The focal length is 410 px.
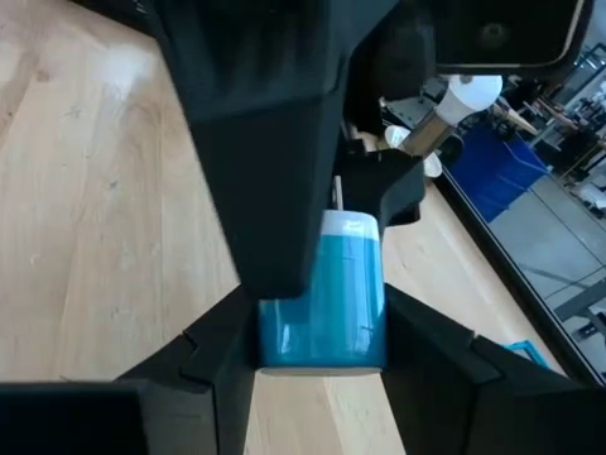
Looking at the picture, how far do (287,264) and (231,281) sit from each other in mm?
185

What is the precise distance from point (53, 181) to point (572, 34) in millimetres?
246

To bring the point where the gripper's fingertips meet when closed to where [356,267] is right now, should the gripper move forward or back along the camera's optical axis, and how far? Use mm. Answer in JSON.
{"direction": "back", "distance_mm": 19}

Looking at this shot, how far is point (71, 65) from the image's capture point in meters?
0.312

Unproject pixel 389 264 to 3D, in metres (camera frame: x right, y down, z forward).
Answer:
(0.076, 0.033, 0.369)

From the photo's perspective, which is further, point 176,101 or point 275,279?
point 176,101

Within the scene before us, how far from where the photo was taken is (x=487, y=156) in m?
2.956

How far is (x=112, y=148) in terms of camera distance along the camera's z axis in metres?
0.272

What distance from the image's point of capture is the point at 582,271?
3688mm

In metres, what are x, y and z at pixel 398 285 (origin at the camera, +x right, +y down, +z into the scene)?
(0.080, 0.049, 0.353)

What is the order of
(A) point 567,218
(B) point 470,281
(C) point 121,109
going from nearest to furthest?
(C) point 121,109
(B) point 470,281
(A) point 567,218

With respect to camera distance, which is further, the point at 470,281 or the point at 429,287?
the point at 470,281

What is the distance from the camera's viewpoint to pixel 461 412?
0.064 metres

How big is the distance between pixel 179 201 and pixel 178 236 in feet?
0.109

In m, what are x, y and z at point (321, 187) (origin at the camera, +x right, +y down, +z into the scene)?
(0.003, -0.007, 0.075)

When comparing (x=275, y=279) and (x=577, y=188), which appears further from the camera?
(x=577, y=188)

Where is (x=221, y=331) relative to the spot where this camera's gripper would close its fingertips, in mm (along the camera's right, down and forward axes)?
(-18, 0, -35)

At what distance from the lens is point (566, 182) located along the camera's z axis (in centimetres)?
497.5

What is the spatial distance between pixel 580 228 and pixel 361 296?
5218 millimetres

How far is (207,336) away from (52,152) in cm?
22.6

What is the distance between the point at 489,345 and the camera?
0.238 ft

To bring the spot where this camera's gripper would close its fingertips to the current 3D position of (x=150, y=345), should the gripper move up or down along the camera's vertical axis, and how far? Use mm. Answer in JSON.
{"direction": "down", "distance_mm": 38}

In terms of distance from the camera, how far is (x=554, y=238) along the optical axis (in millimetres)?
3977

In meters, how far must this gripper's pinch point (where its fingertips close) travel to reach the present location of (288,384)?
0.130

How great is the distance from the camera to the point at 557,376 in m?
0.063

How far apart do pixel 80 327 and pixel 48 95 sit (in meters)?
0.185

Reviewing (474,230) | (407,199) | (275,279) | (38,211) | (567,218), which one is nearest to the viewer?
(275,279)
